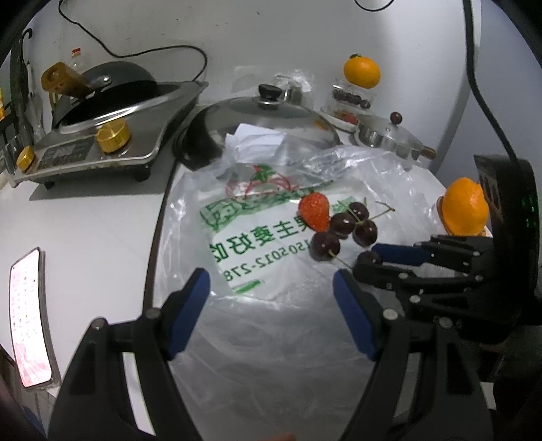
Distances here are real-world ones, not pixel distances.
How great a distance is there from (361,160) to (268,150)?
117 millimetres

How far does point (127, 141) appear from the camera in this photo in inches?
7.06

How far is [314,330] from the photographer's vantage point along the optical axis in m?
0.141

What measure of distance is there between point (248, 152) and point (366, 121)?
295mm

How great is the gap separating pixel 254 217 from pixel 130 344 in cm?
17.7

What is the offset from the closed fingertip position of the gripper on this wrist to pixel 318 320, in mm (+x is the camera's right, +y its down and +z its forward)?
(39, 45, 18)

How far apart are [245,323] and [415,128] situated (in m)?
0.875

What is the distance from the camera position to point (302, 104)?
52.5cm

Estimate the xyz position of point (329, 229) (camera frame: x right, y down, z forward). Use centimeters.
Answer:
(6.3, 1.0, 21.3)

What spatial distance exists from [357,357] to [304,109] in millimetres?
371

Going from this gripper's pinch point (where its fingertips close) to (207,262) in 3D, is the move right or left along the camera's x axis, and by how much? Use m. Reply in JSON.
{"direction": "left", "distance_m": 0.055}

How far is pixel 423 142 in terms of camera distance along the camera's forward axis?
65.6 centimetres

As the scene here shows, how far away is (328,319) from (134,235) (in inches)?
7.93

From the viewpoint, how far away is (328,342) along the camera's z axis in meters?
0.135

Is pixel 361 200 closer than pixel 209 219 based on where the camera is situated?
No

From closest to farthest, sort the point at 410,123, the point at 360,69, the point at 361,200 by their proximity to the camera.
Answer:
the point at 361,200
the point at 360,69
the point at 410,123

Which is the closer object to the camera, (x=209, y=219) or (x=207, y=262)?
(x=207, y=262)

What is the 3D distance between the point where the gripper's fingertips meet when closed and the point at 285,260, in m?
0.060

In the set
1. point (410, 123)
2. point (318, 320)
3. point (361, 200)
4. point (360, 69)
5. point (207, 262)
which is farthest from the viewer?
point (410, 123)

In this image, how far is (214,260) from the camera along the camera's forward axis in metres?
0.176

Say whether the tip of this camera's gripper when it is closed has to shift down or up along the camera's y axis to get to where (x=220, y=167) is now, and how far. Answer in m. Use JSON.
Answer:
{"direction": "up", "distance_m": 0.085}

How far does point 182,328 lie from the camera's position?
7.3 cm

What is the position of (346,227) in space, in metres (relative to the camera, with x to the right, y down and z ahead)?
(0.077, 0.009, 0.201)

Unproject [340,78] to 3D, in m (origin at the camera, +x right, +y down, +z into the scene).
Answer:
(0.185, -0.372, 0.436)

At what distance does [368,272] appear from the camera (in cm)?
15.4

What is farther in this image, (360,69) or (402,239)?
(360,69)

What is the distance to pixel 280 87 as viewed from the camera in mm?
422
